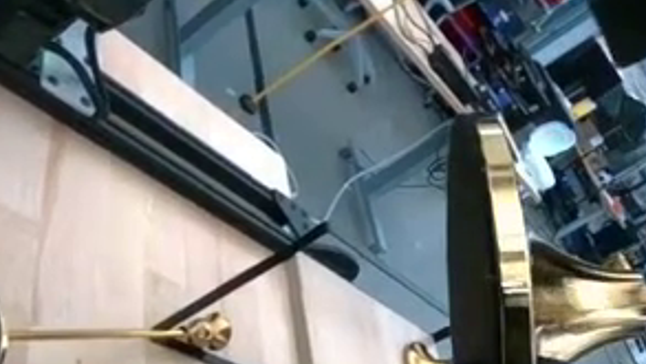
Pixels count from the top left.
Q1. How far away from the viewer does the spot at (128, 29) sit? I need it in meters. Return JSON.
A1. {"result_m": 2.64}

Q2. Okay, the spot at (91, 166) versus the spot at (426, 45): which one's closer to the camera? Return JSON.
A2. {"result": "spot at (91, 166)"}

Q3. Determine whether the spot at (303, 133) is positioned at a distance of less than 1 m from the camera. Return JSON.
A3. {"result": false}

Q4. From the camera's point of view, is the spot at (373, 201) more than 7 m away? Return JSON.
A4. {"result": false}

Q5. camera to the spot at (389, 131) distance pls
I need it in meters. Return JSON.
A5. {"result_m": 4.81}

